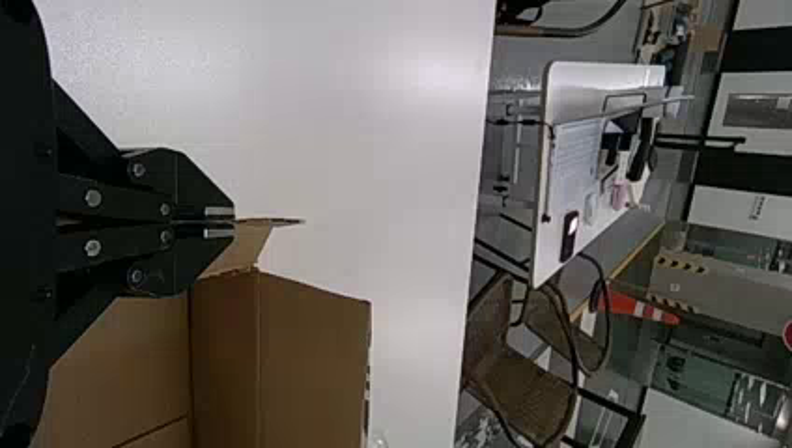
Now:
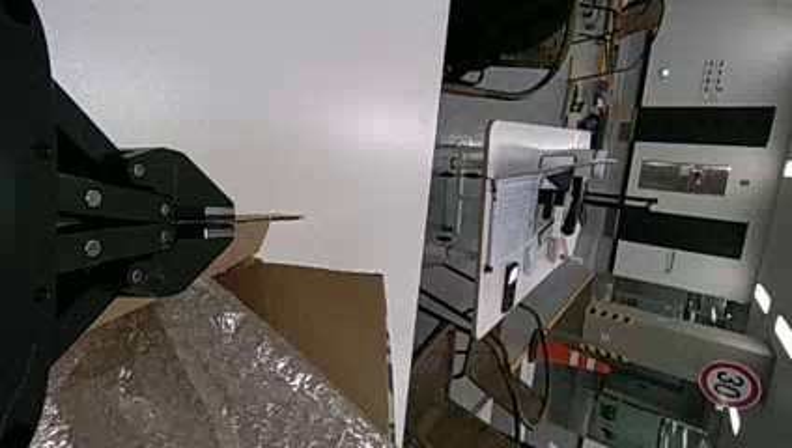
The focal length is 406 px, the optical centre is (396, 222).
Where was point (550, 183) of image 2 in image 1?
[615, 127]
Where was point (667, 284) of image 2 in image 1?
[752, 232]
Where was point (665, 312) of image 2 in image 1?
[748, 262]
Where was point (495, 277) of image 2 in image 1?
[553, 227]
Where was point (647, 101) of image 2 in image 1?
[740, 23]
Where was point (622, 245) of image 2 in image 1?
[700, 190]
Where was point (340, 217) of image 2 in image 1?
[396, 170]
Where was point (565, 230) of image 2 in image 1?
[630, 176]
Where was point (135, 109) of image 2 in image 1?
[209, 79]
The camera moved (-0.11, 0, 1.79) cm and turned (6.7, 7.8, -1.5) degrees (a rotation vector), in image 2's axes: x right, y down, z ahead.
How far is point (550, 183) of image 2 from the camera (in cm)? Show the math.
Match in image 1: (615, 127)
Lens distortion: small
With the camera's turn undone = (615, 127) rotated by (-6.7, -7.8, 1.5) degrees = (546, 185)
Shift in x = 546 - 550 = -4 px, too small to triangulate
Depth ~ 132.9 cm
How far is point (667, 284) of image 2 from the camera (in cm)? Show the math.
Match in image 1: (752, 232)
Lens distortion: small
With the camera's turn undone = (752, 232) rotated by (-6.7, -7.8, 1.5) degrees = (666, 284)
Shift in x = 666 - 667 = -1 px, too small to triangulate
Depth ~ 867.0 cm
